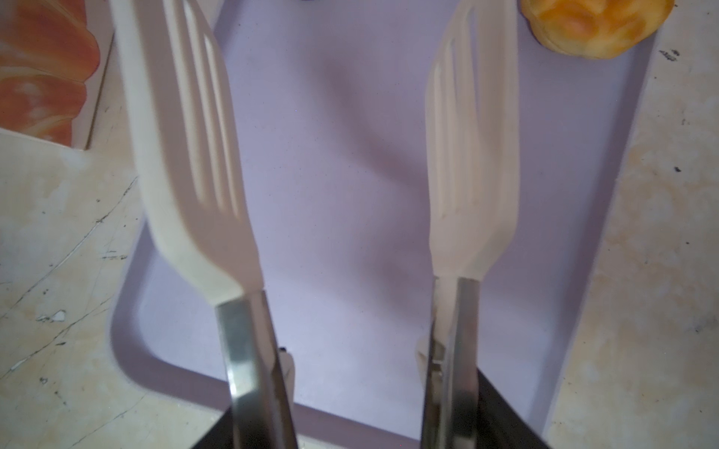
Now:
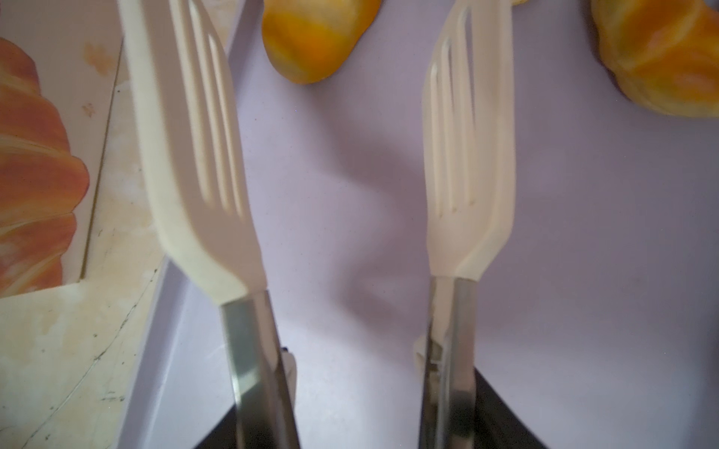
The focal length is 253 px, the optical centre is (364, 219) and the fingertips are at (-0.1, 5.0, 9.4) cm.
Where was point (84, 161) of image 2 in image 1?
[97, 40]
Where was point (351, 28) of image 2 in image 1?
out of view
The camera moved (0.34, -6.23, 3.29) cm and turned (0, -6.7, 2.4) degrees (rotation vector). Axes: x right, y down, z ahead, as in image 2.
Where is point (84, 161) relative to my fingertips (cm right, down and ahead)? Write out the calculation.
Same point in image 1: (97, 40)
Lens distortion: small, but non-square pixels can throw off triangulation
Depth by eye ≈ 12.7 cm
Right of the camera ≈ -14.1 cm
Down from the camera ≈ -2.7 cm
Offset = (right, down, depth) − fingertips = (-14.1, -2.7, 12.7) − (-0.1, 5.0, 9.4) = (-14.0, -7.7, 3.3) cm
Between the fingers? no
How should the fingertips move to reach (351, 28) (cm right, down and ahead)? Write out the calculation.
Same point in image 1: out of view, so can't triangulate
Depth by eye ≈ 11.0 cm
Right of the camera ≈ -0.6 cm
Down from the camera ≈ -7.8 cm
Offset = (right, down, depth) − fingertips = (-0.6, -7.8, 11.0) − (-0.1, 5.0, 9.4) = (-0.5, -12.8, 1.6) cm
Between the fingers? no
